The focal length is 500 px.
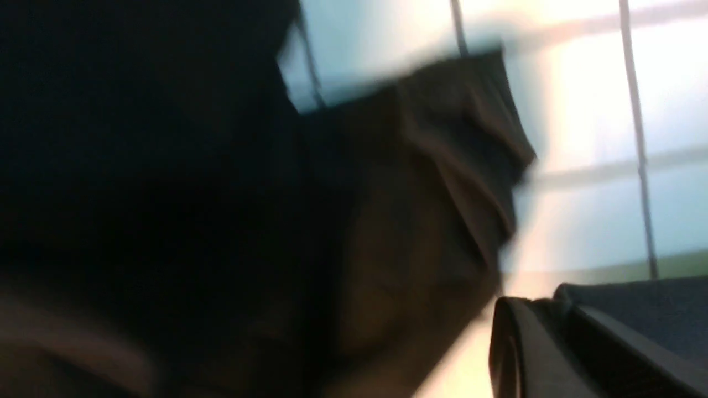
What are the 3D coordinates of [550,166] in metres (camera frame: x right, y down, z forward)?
(0.061, -0.012, 0.158)

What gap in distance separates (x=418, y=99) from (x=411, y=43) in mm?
18

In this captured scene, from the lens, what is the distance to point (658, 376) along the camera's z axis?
0.290ft

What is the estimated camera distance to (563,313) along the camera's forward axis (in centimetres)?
10.6

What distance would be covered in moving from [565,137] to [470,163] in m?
0.030

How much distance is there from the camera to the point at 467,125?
0.524ft

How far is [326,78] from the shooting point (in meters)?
0.164

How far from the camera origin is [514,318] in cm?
11.0

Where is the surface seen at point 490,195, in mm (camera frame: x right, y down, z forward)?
(43, -3, 159)

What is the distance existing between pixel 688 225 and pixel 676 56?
51 mm

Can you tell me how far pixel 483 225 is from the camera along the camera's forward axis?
6.36 inches

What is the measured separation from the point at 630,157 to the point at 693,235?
1.20 inches

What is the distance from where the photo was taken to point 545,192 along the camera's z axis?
0.521 feet

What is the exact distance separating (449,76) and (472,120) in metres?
0.016

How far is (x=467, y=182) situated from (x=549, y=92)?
0.037m

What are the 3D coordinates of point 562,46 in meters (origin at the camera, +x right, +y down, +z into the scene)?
(0.063, -0.049, 0.153)

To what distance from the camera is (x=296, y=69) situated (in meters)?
0.165

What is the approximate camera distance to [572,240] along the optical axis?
15.9 centimetres
